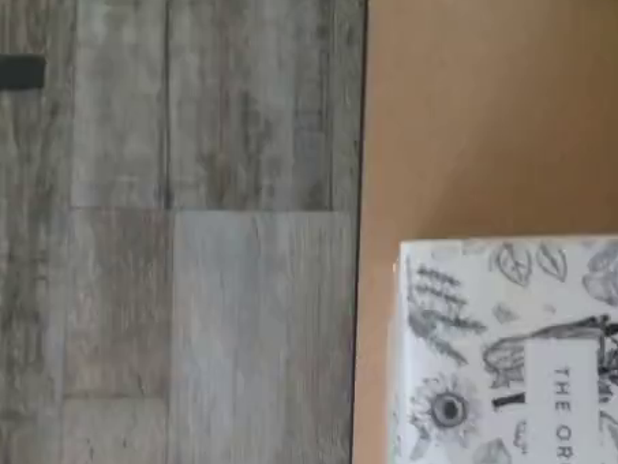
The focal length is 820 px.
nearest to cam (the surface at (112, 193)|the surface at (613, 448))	The surface at (613, 448).
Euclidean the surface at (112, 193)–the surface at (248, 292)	8.8 cm.
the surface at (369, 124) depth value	35.8 cm.
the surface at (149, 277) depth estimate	43.5 cm.
